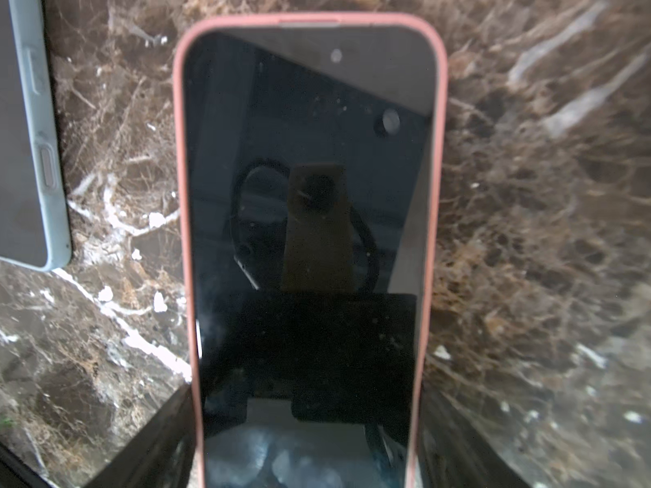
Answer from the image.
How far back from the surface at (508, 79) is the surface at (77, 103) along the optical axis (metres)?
Approximately 0.045 m.
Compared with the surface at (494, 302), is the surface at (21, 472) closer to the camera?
No.
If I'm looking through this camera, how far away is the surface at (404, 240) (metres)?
Approximately 0.080 m.
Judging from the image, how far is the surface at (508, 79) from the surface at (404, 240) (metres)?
Approximately 0.050 m.
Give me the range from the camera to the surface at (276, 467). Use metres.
Approximately 0.089 m.
